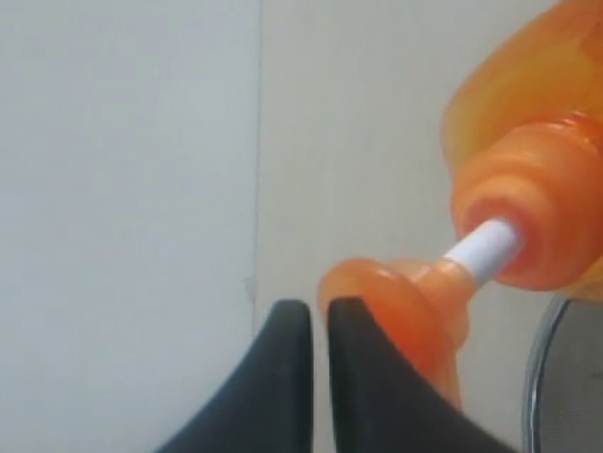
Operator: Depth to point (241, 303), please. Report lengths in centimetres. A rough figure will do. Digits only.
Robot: 40
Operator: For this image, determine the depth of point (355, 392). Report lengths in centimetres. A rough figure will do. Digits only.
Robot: 9
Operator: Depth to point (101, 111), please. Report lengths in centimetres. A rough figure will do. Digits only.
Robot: 40
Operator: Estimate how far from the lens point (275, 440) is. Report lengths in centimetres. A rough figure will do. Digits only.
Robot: 8
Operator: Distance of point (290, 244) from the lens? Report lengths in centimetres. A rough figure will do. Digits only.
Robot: 39
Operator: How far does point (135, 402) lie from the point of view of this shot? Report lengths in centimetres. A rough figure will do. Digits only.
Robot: 40
